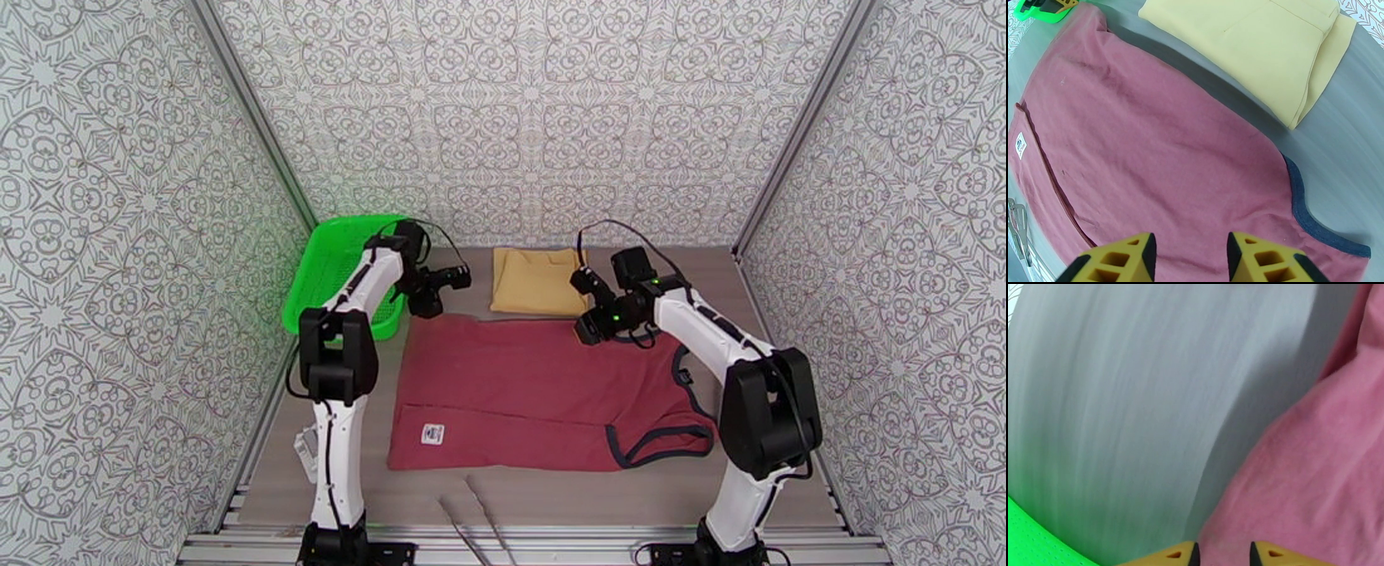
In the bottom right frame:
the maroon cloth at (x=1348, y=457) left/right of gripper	Right.
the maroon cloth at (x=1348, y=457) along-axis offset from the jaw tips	5cm.
